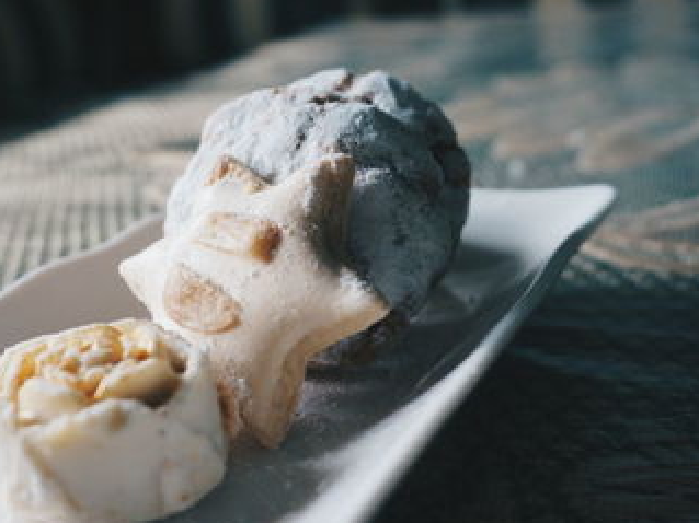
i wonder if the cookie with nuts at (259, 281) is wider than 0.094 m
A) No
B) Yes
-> A)
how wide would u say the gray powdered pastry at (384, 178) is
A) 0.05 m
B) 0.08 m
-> A)
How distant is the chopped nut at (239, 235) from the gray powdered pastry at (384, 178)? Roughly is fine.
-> 0.03 m.
